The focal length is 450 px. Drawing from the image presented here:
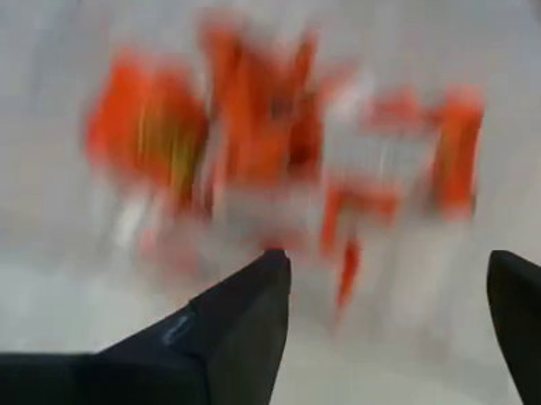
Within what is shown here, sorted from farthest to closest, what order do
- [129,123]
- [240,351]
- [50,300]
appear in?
1. [50,300]
2. [129,123]
3. [240,351]

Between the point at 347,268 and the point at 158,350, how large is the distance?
20.8cm

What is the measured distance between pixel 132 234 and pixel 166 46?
0.374 ft

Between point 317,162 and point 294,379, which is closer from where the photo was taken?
point 317,162

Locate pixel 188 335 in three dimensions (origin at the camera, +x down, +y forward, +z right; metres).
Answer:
(0.019, 0.067, -0.011)

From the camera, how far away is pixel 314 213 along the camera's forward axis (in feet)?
0.765

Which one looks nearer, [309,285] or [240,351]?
[240,351]

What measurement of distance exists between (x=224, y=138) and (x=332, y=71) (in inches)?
3.82

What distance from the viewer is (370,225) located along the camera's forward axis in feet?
0.842

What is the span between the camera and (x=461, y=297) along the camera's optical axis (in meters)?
0.273

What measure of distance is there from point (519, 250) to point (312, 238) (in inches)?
5.96

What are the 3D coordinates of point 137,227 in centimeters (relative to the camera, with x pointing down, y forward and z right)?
(1.4, 26.2, -7.2)

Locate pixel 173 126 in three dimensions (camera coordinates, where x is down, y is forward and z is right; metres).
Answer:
(-0.038, 0.232, -0.047)

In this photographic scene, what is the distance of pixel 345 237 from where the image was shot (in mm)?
253

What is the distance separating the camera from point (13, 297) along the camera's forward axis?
0.252 m

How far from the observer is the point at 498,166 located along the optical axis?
289mm

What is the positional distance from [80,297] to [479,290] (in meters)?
0.235

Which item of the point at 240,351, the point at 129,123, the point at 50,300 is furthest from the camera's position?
the point at 50,300

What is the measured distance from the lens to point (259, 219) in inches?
9.18

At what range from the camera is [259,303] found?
0.267 feet

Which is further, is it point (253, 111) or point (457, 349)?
point (457, 349)

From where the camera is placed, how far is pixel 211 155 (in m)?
0.234

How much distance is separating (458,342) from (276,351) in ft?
0.713
